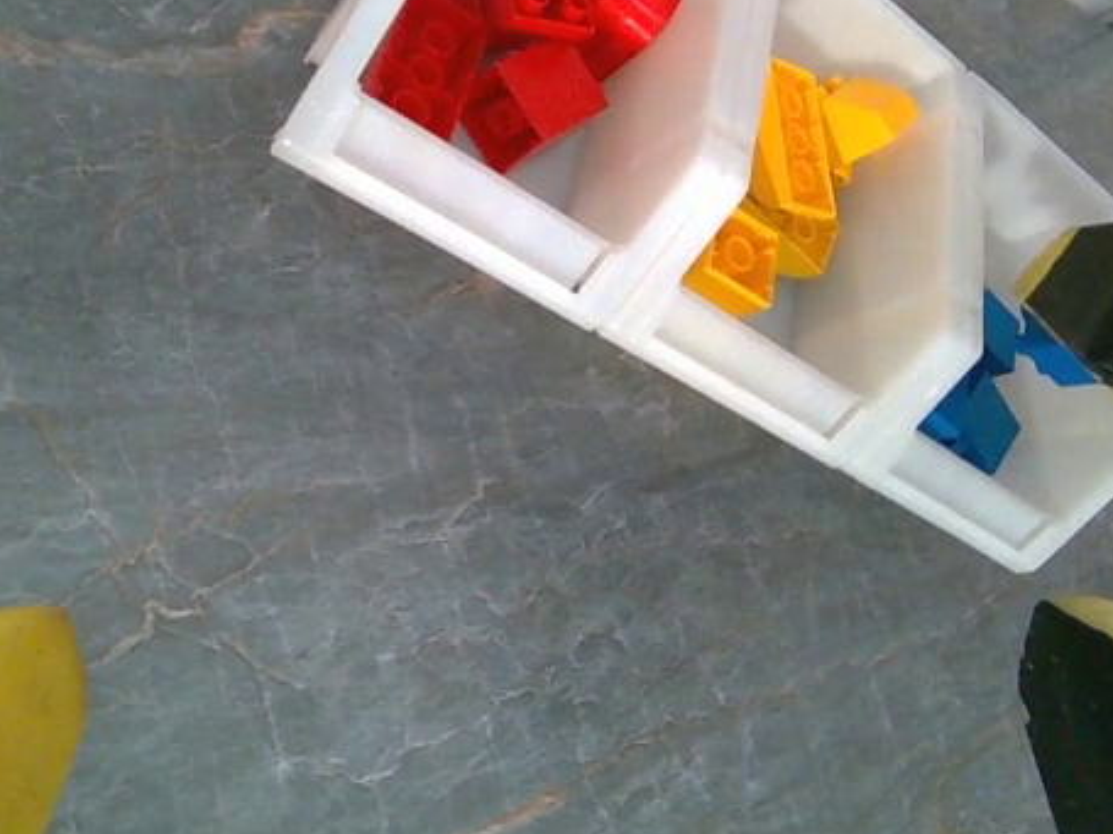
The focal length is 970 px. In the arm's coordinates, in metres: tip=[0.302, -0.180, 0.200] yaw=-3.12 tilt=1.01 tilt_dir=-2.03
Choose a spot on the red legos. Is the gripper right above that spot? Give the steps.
Red legos: pixel (522, 15)
Where the gripper would land: (103, 681)
Error right in the picture ≈ 0.090 m
Error up in the picture ≈ 0.209 m
Picture right, in the arm's axes = (cos(yaw), sin(yaw)) = (cos(-3.12), sin(-3.12)) = (-1.000, -0.022)
Picture up, in the arm's axes = (-sin(yaw), cos(yaw)) = (0.022, -1.000)
Move = error right × picture right + error up × picture up = 0.090 × (-1.000, -0.022) + 0.209 × (0.022, -1.000) = (-0.085, -0.211) m
Target = tip + move = (0.302, -0.180) + (-0.085, -0.211) = (0.217, -0.391) m
Distance to move = √((-0.085)² + (-0.211)²) = 0.227 m
Lined up (within 0.02 m)? 0.227 ≥ 0.02, so no
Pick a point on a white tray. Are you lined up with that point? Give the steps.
White tray: pixel (453, 228)
Where the gripper would land: (103, 681)
Error right in the picture ≈ 0.073 m
Error up in the picture ≈ 0.128 m
Picture right, in the arm's axes = (cos(yaw), sin(yaw)) = (cos(-3.12), sin(-3.12)) = (-1.000, -0.022)
Picture up, in the arm's axes = (-sin(yaw), cos(yaw)) = (0.022, -1.000)
Move = error right × picture right + error up × picture up = 0.073 × (-1.000, -0.022) + 0.128 × (0.022, -1.000) = (-0.070, -0.130) m
Target = tip + move = (0.302, -0.180) + (-0.070, -0.130) = (0.232, -0.310) m
Distance to move = √((-0.070)² + (-0.130)²) = 0.148 m
Lined up (within 0.02 m)? 0.148 ≥ 0.02, so no
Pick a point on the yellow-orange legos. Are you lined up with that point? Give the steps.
Yellow-orange legos: pixel (806, 172)
Where the gripper would land: (103, 681)
Error right in the picture ≈ 0.224 m
Error up in the picture ≈ 0.190 m
Picture right, in the arm's axes = (cos(yaw), sin(yaw)) = (cos(-3.12), sin(-3.12)) = (-1.000, -0.022)
Picture up, in the arm's axes = (-sin(yaw), cos(yaw)) = (0.022, -1.000)
Move = error right × picture right + error up × picture up = 0.224 × (-1.000, -0.022) + 0.190 × (0.022, -1.000) = (-0.220, -0.195) m
Target = tip + move = (0.302, -0.180) + (-0.220, -0.195) = (0.082, -0.375) m
Distance to move = √((-0.220)² + (-0.195)²) = 0.294 m
Lined up (within 0.02 m)? 0.294 ≥ 0.02, so no
